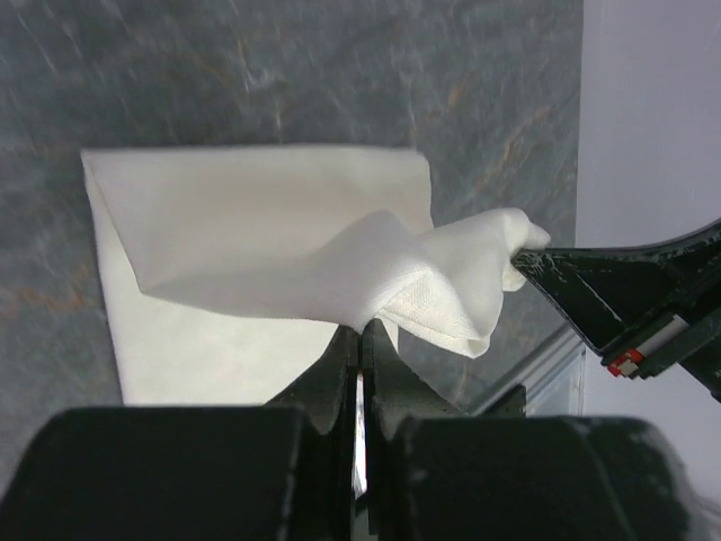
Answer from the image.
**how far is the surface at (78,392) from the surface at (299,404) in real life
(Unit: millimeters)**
253 millimetres

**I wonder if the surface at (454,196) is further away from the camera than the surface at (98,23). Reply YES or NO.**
YES

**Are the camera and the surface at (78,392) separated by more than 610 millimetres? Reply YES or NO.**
NO

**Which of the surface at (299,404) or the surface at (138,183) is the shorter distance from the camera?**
the surface at (299,404)

